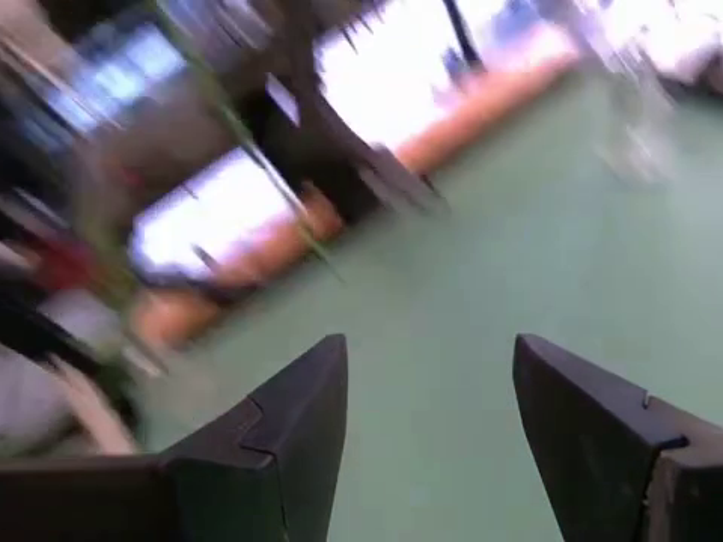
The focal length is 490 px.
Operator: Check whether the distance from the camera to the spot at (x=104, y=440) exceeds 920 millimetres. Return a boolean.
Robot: false
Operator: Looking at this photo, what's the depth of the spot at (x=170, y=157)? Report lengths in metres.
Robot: 0.974 metres
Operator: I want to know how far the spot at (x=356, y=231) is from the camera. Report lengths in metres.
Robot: 0.637 metres
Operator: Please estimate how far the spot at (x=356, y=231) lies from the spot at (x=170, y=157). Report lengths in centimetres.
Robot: 52.3 centimetres
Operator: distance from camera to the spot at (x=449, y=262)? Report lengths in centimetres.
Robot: 53.4 centimetres
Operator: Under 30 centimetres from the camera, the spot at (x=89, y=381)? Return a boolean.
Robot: false
